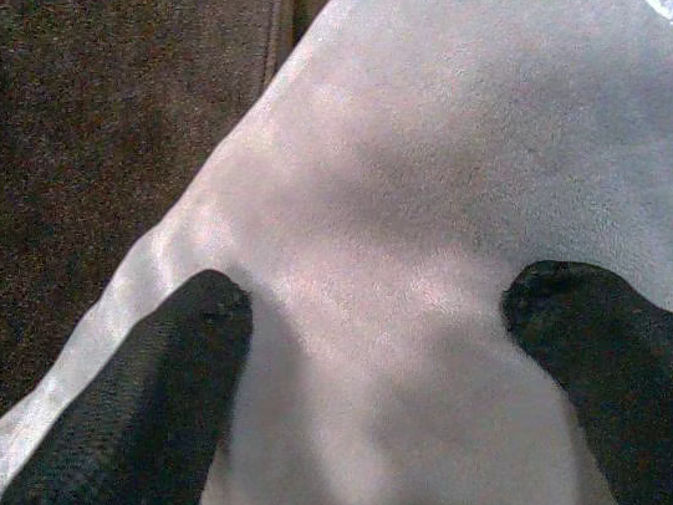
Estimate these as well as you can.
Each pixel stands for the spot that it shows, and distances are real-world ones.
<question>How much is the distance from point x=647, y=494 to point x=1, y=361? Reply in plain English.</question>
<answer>From point x=647, y=494 to point x=1, y=361 it is 149 mm.</answer>
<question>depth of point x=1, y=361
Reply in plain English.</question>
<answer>Point x=1, y=361 lies at roughly 135 mm from the camera.</answer>
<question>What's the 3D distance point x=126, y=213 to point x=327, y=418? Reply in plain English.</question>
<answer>Point x=126, y=213 and point x=327, y=418 sit about 101 mm from each other.</answer>
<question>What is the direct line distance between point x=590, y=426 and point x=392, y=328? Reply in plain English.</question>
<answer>Point x=392, y=328 lies at a distance from point x=590, y=426 of about 40 mm.</answer>
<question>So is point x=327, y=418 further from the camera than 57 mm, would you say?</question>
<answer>Yes.</answer>
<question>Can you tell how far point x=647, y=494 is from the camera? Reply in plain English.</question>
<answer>The range from the camera to point x=647, y=494 is 66 mm.</answer>
